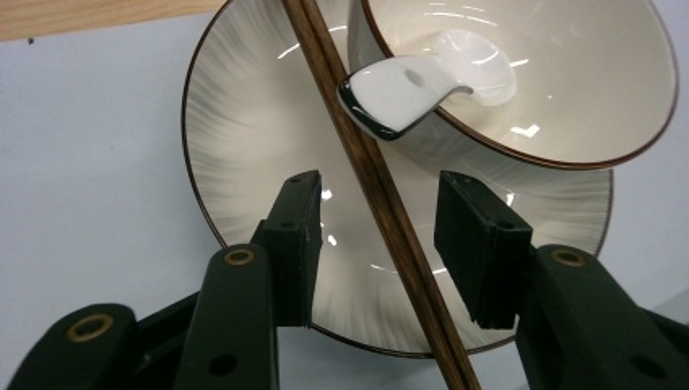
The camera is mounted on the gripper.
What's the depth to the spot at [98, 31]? The range from the camera to the spot at [98, 31] is 16.2 cm.
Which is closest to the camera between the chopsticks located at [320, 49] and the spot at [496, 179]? Weighing the chopsticks located at [320, 49] against the spot at [496, 179] for camera distance, the nearer is the spot at [496, 179].
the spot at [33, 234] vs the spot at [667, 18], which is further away Seen from the camera, of the spot at [33, 234] and the spot at [667, 18] the further one is the spot at [667, 18].
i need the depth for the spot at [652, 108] Along the camera's viewing axis, the spot at [652, 108] is 11.9 cm out.
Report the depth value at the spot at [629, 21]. In this image, the depth of the spot at [629, 21] is roughly 13.5 cm.
